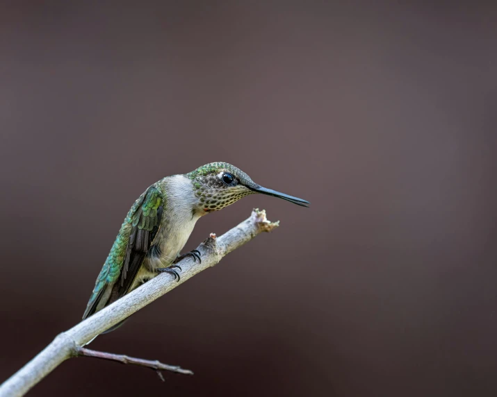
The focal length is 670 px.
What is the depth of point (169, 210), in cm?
21.1
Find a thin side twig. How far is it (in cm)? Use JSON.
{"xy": [133, 361], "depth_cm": 15.9}
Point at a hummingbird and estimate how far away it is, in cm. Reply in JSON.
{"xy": [168, 227], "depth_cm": 21.1}
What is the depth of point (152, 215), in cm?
20.9
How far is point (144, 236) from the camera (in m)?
0.209
